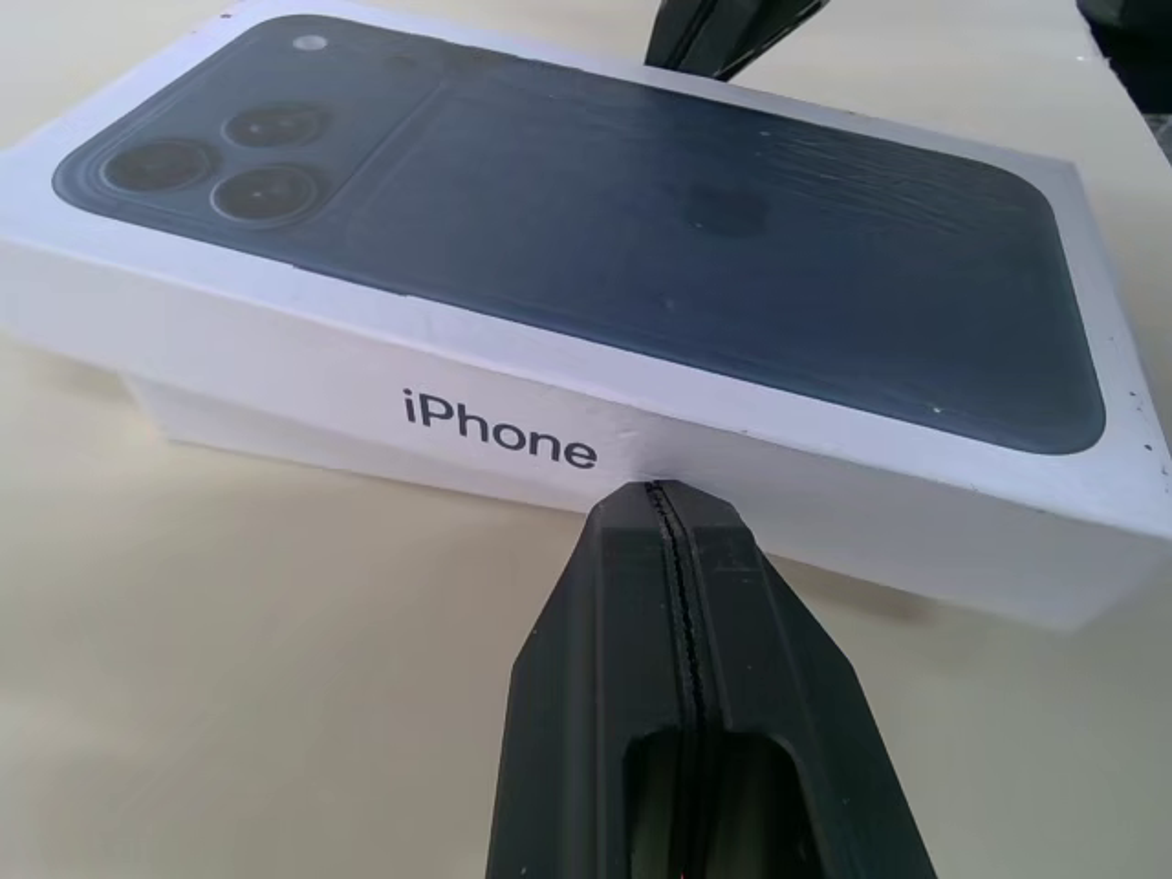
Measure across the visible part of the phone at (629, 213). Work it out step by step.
Physical span ≈ 15.6 cm
Edge pixels: (156, 95), (1080, 327)
Apparent span = √((1080 - 156)² + (327 - 95)²) = 953 px
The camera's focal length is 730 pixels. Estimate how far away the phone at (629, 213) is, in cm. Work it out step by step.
Distance = focal length · physical span / apparent span = 730 · 15.6 / 953 = 11.9 cm
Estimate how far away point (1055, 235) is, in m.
0.13
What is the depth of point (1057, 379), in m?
0.10
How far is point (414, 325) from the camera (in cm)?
9.2
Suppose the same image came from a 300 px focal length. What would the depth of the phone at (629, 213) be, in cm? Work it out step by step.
Distance = focal length · physical span / apparent span = 300 · 15.6 / 953 = 4.9 cm
